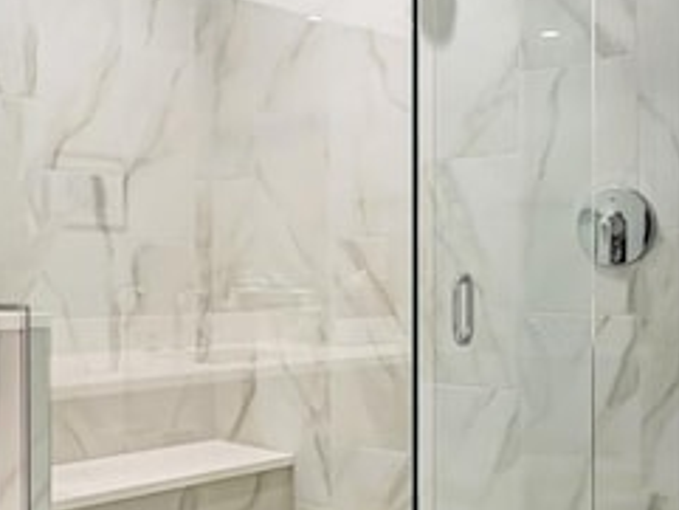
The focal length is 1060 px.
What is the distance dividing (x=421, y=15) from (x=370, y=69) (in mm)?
321

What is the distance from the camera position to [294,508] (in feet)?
7.10

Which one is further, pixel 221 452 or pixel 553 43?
pixel 221 452

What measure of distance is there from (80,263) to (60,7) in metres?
0.57

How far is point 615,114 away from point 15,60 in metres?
1.26

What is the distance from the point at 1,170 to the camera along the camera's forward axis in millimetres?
2274

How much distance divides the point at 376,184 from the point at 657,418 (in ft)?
2.75

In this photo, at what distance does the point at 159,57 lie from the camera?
219cm

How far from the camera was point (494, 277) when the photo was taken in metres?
1.71

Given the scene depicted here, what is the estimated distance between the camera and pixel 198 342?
7.06 ft

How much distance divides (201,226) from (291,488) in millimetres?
569

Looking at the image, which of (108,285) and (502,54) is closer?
(502,54)

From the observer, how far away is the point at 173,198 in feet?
7.08

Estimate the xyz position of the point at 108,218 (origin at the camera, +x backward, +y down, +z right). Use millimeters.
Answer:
(-2182, -78, -488)

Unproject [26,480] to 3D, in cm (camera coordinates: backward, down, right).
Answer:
(-207, 46, -63)

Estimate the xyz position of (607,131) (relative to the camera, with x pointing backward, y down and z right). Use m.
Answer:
(-2.17, -0.24, 0.51)

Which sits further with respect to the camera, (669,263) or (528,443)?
(669,263)

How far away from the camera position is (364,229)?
1.96 meters

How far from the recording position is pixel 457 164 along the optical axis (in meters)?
1.66

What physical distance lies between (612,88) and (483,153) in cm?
59

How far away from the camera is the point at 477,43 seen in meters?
1.70
